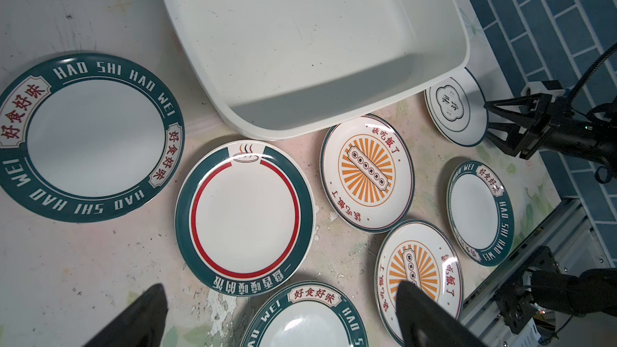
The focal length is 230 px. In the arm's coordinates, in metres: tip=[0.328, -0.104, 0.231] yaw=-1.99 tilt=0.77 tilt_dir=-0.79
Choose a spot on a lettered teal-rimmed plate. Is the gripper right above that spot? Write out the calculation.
Lettered teal-rimmed plate: at (308, 315)
Spot straight below the gripper: (219, 243)
Offset right in the picture ≈ 0.120 m
Offset up in the picture ≈ -0.090 m
Picture right, in the arm's axes = (cos(yaw), sin(yaw)) = (cos(-1.99), sin(-1.99)) = (-0.407, -0.913)
Picture up, in the arm's axes = (-sin(yaw), cos(yaw)) = (0.913, -0.407)
Move = offset right × picture right + offset up × picture up = 0.120 × (-0.407, -0.913) + (-0.090) × (0.913, -0.407) = (-0.131, -0.073) m
Target = tip + move = (0.328, -0.104) + (-0.131, -0.073) = (0.197, -0.177) m
Length of the move = √((-0.131)² + (-0.073)²) = 0.150 m
Lined up (within 0.02 m)? 0.150 ≥ 0.02, so no
